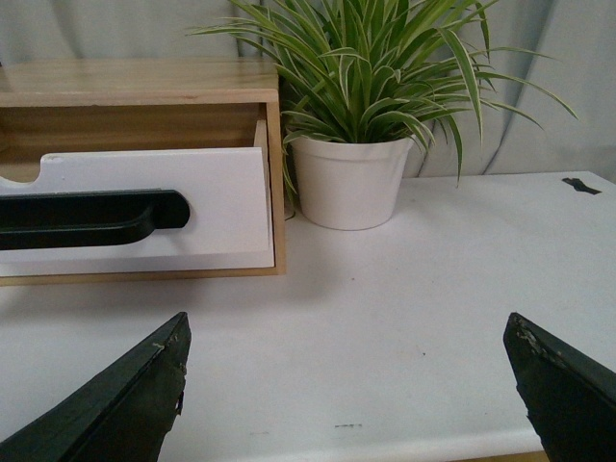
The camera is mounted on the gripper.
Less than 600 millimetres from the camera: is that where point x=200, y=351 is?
Yes
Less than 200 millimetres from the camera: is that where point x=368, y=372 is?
No
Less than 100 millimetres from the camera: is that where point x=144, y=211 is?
No
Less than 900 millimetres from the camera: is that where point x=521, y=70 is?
Yes
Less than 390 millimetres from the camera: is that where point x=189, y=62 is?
No
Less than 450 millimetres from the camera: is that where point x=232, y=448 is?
Yes
